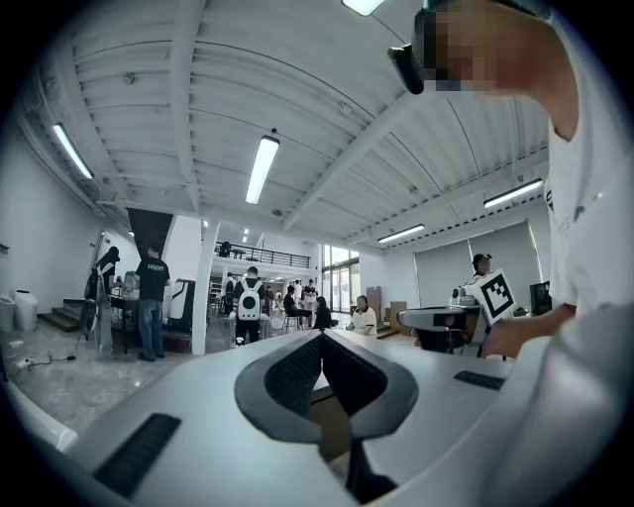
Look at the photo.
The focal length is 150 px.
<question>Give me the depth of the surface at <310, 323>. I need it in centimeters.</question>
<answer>About 367.6 cm from the camera.</answer>
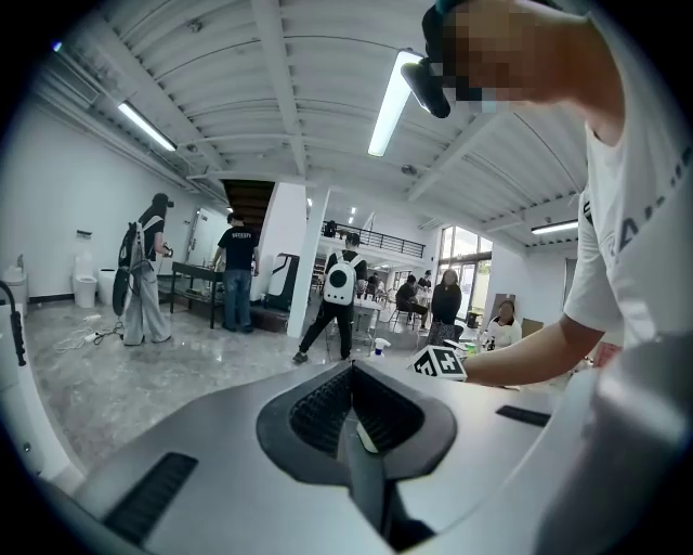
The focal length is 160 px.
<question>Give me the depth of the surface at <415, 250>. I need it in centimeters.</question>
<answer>About 514.7 cm from the camera.</answer>
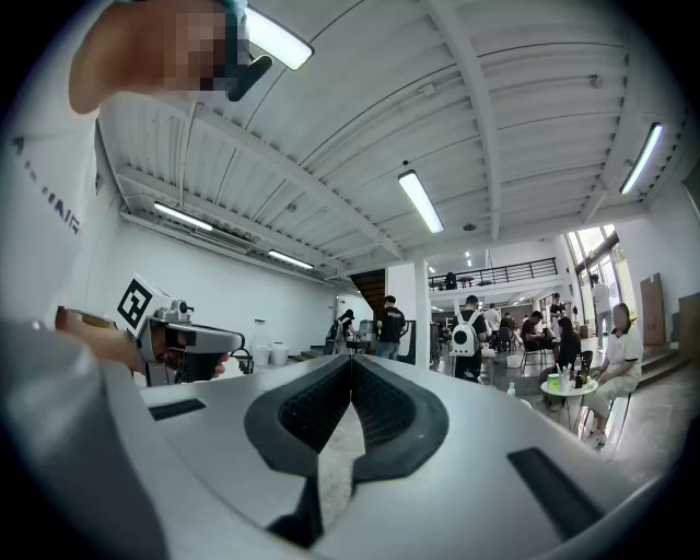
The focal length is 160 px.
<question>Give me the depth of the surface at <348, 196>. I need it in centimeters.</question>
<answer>About 218.5 cm from the camera.</answer>
